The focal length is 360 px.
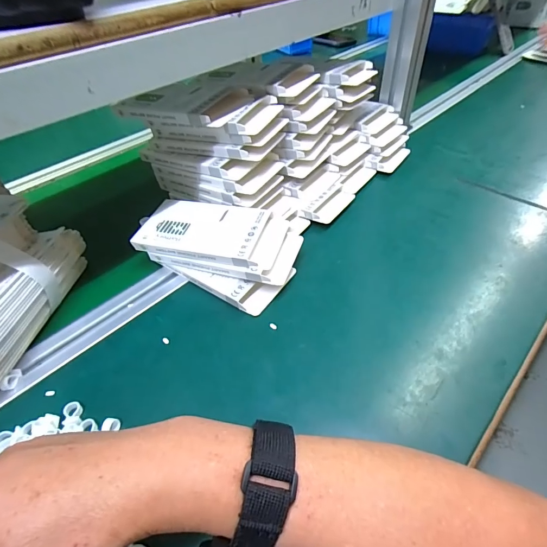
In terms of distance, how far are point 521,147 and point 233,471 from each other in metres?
0.634

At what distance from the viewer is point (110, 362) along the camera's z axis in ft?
1.064

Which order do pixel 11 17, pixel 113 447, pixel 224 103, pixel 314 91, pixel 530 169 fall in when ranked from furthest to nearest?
pixel 530 169, pixel 314 91, pixel 224 103, pixel 11 17, pixel 113 447

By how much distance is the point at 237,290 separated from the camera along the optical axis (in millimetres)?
363

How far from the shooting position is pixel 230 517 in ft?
0.557

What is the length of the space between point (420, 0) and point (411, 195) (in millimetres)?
245

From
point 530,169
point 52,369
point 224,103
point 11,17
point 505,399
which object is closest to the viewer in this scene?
point 11,17

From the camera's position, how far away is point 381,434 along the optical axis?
0.279 meters

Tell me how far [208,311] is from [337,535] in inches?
9.12

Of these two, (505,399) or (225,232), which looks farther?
(225,232)

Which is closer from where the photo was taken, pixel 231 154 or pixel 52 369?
pixel 52 369

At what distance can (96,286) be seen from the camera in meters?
0.416

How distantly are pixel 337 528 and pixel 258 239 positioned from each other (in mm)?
255

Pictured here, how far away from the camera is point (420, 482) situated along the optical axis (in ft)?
0.607

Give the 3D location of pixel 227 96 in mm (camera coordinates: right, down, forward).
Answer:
(-51, -196, 399)

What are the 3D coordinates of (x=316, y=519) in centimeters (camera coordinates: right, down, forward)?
(2.1, 11.9, 17.5)

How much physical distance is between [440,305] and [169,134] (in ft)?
1.187

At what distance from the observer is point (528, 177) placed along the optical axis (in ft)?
1.643

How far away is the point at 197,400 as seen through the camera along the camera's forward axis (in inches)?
11.86

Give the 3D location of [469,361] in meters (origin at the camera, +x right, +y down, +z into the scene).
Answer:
(0.170, 0.077, 0.314)

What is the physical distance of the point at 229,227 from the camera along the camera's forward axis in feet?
1.246

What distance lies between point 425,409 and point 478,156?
439 millimetres

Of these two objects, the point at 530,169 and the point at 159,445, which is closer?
the point at 159,445
